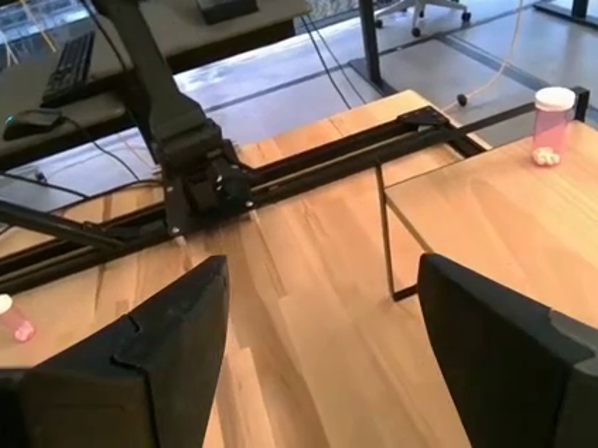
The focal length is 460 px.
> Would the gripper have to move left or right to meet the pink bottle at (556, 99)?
Right!
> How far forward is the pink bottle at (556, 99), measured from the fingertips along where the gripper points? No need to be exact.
Approximately 25 centimetres.
